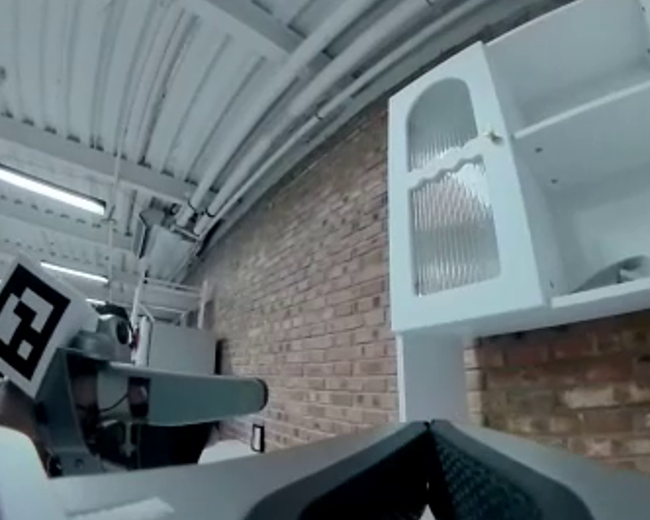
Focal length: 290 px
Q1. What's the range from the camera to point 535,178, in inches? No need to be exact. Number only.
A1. 20

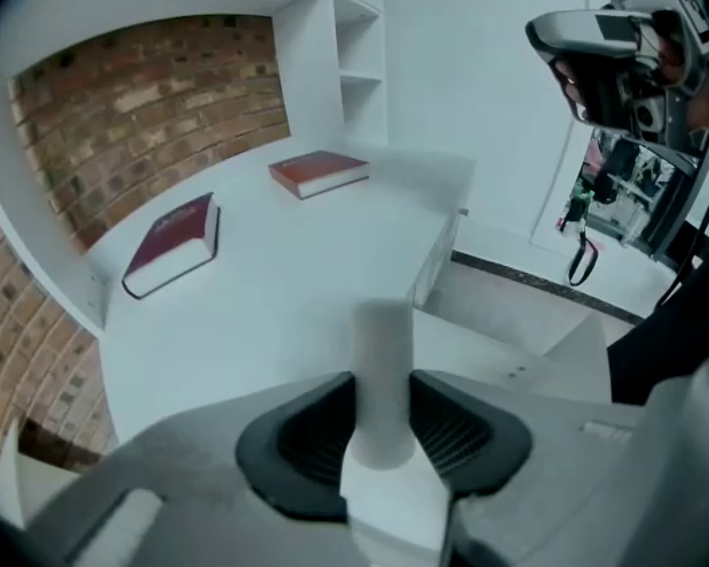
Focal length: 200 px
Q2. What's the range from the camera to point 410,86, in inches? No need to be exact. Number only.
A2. 25

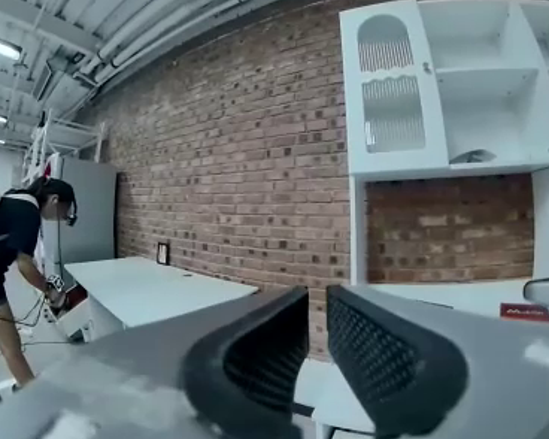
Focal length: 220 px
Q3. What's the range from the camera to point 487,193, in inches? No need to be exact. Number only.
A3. 26

